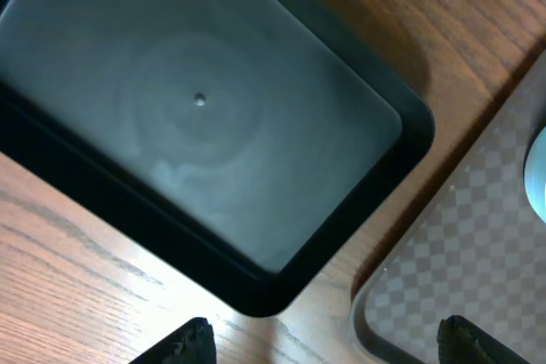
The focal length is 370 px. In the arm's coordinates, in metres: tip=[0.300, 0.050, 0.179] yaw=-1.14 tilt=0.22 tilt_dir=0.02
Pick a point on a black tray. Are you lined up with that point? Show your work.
Black tray: at (256, 284)
Going straight down, the gripper lands at: (300, 187)
Gap right in the image ≈ -0.035 m
Gap up in the image ≈ -0.077 m
Image right, in the arm's axes = (cos(yaw), sin(yaw)) = (cos(-1.14), sin(-1.14)) = (0.418, -0.909)
Image up, in the arm's axes = (-sin(yaw), cos(yaw)) = (0.909, 0.418)
Move = gap right × image right + gap up × image up = -0.035 × (0.418, -0.909) + (-0.077) × (0.909, 0.418) = (-0.085, 0.000) m
Goal = tip + move = (0.300, 0.050) + (-0.085, 0.000) = (0.215, 0.050) m
Distance to move = √((-0.085)² + 0.000²) = 0.085 m
Lined up (within 0.02 m)? 0.085 ≥ 0.02, so no
